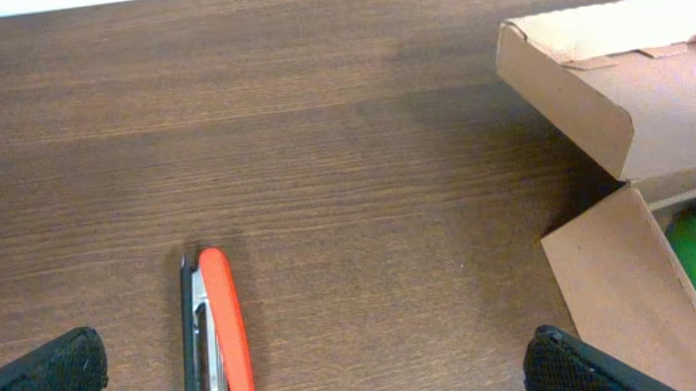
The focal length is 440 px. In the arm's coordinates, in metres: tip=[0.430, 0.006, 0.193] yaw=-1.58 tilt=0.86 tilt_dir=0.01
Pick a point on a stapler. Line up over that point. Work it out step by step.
Stapler: at (209, 295)
Going straight down, the gripper lands at: (323, 369)
Offset right in the image ≈ -0.073 m
Offset up in the image ≈ 0.044 m
Image right, in the arm's axes = (cos(yaw), sin(yaw)) = (cos(-1.58), sin(-1.58)) = (-0.009, -1.000)
Image up, in the arm's axes = (-sin(yaw), cos(yaw)) = (1.000, -0.009)
Move = offset right × image right + offset up × image up = -0.073 × (-0.009, -1.000) + 0.044 × (1.000, -0.009) = (0.045, 0.073) m
New position = tip + move = (0.430, 0.006) + (0.045, 0.073) = (0.475, 0.079) m
Distance to move = √(0.045² + 0.073²) = 0.086 m
Lined up already (within 0.02 m)? 0.086 ≥ 0.02, so no
